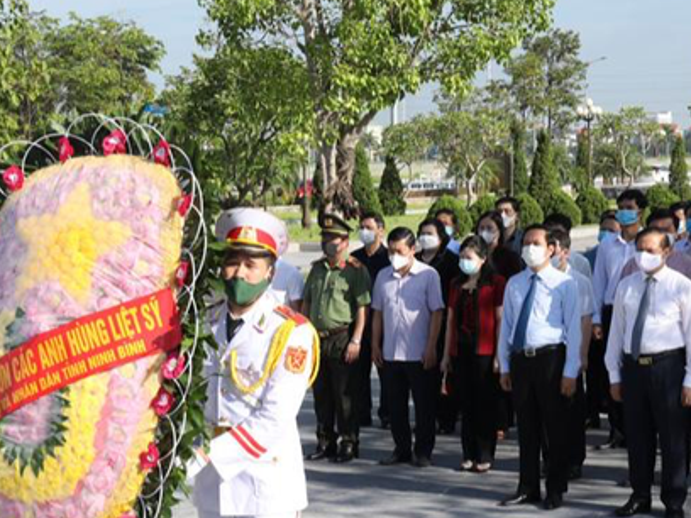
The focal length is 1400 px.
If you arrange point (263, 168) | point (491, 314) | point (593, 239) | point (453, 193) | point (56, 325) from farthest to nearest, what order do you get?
1. point (453, 193)
2. point (593, 239)
3. point (263, 168)
4. point (491, 314)
5. point (56, 325)

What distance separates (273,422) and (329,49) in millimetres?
23304

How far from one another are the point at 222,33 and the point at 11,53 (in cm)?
1313

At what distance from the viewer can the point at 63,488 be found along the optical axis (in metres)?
4.38

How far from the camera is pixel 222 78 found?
33.2 metres

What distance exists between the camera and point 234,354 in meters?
4.97

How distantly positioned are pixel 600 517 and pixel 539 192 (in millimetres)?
36487

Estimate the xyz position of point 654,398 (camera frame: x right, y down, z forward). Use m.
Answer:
(1.84, 0.83, 8.30)

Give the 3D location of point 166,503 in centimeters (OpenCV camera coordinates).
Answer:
(-58, 79, 456)

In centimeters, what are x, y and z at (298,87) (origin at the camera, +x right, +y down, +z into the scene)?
(-92, -340, 2791)

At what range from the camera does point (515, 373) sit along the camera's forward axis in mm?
8785

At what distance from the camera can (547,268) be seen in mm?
8728

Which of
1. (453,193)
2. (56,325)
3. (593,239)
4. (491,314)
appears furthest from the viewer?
(453,193)

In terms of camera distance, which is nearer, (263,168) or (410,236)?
(410,236)

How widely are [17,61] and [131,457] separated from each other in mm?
11793

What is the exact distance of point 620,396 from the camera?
8489 mm

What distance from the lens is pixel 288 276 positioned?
1028 cm

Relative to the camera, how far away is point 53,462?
4.35 m

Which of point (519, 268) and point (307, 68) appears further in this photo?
point (307, 68)

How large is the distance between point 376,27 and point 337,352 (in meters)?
17.8

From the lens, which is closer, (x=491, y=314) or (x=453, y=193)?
(x=491, y=314)

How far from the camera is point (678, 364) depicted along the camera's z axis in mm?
8264

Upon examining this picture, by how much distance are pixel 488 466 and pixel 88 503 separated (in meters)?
5.78
